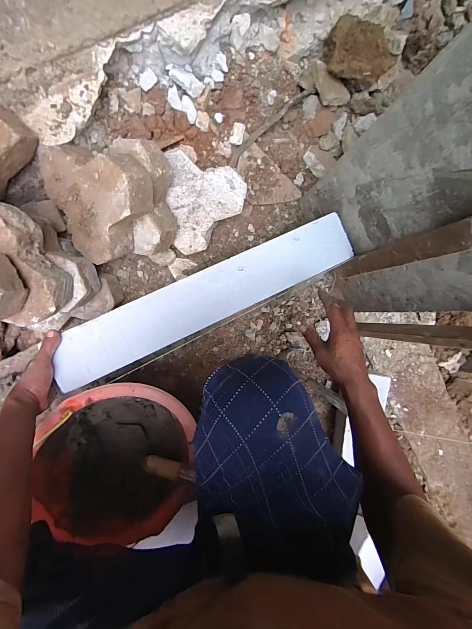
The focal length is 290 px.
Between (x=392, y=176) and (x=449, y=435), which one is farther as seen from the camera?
(x=449, y=435)

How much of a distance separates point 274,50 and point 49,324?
778 millimetres

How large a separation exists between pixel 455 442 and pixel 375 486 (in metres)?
0.617

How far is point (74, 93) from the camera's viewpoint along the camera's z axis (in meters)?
0.497

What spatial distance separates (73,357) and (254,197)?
517mm

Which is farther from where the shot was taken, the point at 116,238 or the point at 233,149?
the point at 233,149

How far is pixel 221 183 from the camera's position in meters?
0.606

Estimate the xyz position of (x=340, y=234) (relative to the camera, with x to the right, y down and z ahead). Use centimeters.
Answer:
(21.3, -16.1, 58.0)

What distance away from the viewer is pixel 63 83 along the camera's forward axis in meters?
0.487

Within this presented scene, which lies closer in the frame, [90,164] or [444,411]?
[90,164]

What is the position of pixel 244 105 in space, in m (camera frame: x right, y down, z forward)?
(0.019, -0.476, 0.650)

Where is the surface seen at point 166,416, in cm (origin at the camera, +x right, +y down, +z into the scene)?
(-14.0, 20.4, 57.1)

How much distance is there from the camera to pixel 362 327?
25.70 inches

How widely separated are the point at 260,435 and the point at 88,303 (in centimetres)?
48.7

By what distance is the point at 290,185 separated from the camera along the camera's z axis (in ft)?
2.277

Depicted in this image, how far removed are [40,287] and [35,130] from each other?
28.3cm

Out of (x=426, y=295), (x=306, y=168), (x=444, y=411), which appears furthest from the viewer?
(x=444, y=411)

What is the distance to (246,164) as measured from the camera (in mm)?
671

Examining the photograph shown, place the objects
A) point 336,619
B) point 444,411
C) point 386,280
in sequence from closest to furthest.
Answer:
point 336,619
point 386,280
point 444,411

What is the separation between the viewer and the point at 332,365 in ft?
1.515

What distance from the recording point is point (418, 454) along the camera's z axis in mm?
799

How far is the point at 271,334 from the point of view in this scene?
2.494 feet

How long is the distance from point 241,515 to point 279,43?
90.9 centimetres
